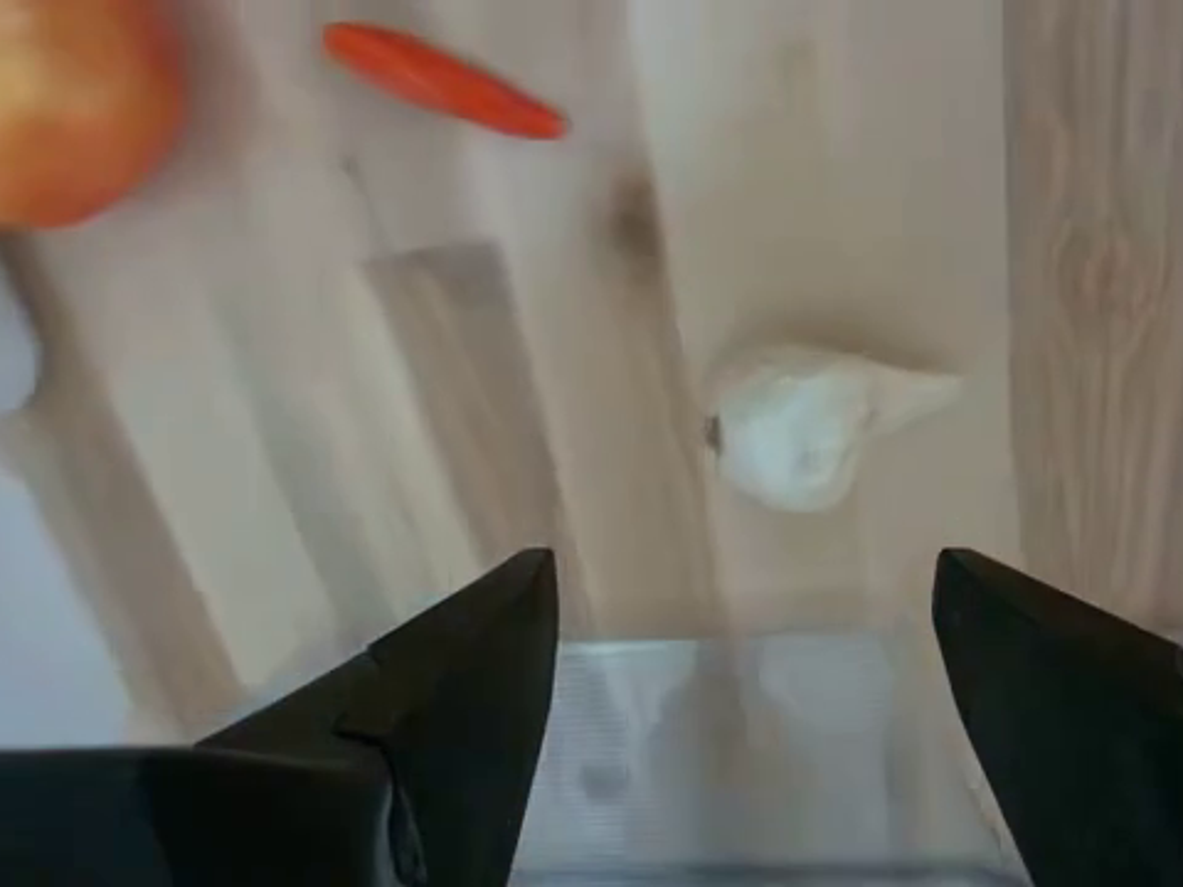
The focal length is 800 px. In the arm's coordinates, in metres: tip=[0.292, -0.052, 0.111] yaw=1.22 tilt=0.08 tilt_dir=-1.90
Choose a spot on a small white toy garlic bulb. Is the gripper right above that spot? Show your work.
Small white toy garlic bulb: pixel (807, 427)
Where the gripper would land: (746, 407)
Gap right in the image ≈ 0.014 m
Gap up in the image ≈ -0.004 m
Image right, in the arm's axes = (cos(yaw), sin(yaw)) = (cos(1.22), sin(1.22)) = (0.344, 0.939)
Image up, in the arm's axes = (-sin(yaw), cos(yaw)) = (-0.939, 0.344)
Move = gap right · image right + gap up · image up = 0.014 · (0.344, 0.939) + (-0.004) · (-0.939, 0.344) = (0.009, 0.012) m
Target = tip + move = (0.292, -0.052) + (0.009, 0.012) = (0.301, -0.040) m
Distance to move = √(0.009² + 0.012²) = 0.015 m
Lined up (within 0.02 m)? 0.015 < 0.02, so yes
